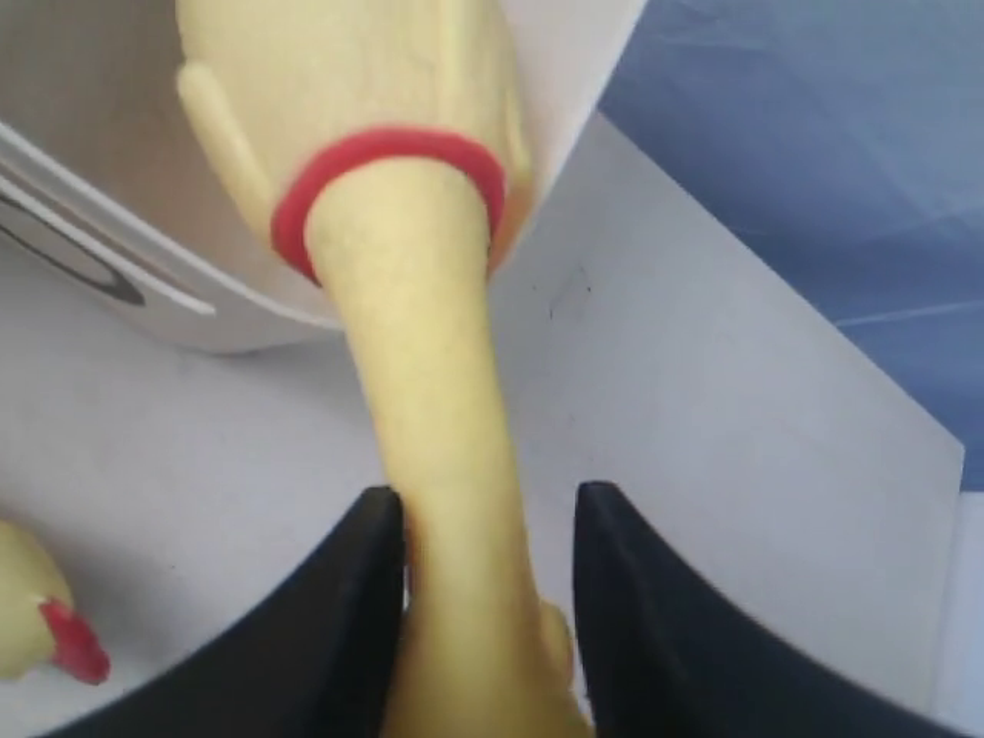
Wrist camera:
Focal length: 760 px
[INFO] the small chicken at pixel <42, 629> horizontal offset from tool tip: Left by 12.1cm.
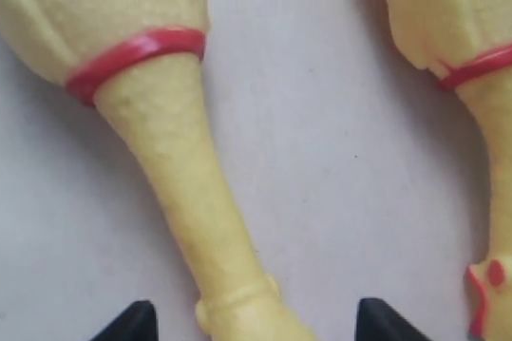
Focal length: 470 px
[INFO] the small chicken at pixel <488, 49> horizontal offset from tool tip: Right by 9.6cm.
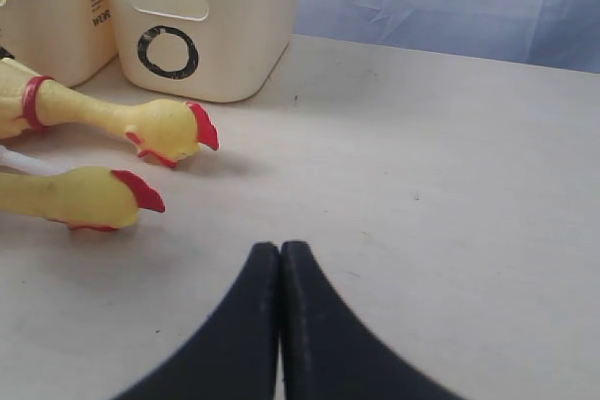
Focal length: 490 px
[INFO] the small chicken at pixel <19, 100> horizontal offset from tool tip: Left by 21.5cm.
